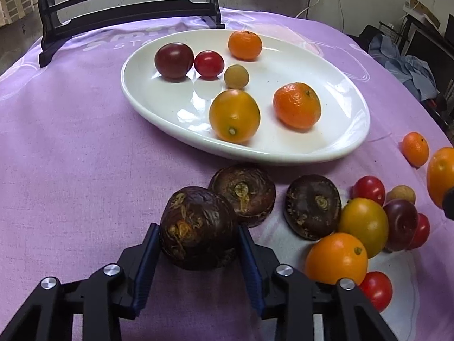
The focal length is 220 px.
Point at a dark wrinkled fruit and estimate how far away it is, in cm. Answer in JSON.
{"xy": [199, 223], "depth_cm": 10.1}
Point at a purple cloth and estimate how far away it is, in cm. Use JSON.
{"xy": [52, 178], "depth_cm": 14.4}
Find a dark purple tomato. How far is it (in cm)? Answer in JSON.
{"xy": [174, 59], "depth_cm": 19.0}
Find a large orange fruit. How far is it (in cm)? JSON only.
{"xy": [338, 256], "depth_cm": 8.3}
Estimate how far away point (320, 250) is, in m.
0.09
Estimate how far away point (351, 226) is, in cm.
10.3
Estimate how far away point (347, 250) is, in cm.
8.3
